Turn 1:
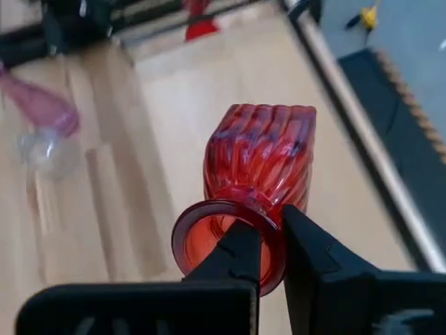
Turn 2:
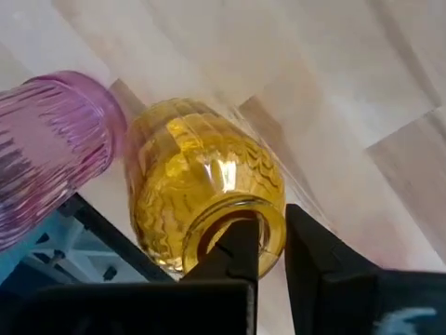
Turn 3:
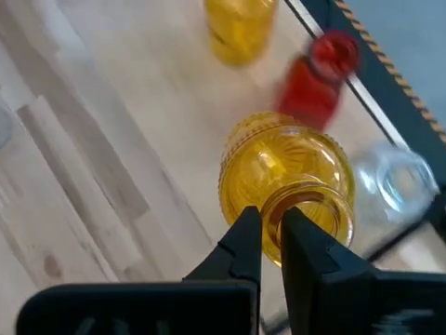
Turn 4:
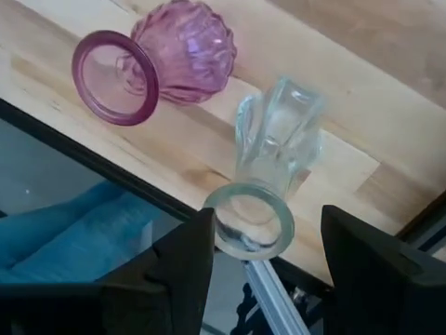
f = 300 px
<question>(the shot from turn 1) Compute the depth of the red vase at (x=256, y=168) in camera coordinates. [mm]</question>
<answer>109</answer>
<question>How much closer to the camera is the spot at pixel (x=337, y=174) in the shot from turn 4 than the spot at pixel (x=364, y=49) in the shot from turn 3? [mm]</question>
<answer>1068</answer>
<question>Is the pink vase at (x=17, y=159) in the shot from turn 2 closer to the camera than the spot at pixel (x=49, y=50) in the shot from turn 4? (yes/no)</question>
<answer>yes</answer>
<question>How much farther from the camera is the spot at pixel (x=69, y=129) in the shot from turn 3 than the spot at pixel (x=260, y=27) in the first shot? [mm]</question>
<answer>76</answer>
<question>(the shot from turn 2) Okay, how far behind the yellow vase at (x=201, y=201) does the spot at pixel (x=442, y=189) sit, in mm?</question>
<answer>69</answer>
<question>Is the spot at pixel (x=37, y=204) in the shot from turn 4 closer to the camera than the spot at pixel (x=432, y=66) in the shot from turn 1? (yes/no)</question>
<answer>no</answer>
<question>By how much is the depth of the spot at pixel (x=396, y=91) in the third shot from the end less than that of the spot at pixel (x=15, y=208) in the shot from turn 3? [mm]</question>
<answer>285</answer>
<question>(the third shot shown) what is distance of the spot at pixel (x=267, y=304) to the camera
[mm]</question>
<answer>268</answer>
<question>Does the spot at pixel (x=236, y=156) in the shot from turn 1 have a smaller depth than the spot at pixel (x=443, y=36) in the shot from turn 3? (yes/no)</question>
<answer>yes</answer>
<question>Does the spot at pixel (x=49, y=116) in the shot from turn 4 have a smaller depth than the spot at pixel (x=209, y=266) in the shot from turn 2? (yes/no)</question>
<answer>no</answer>
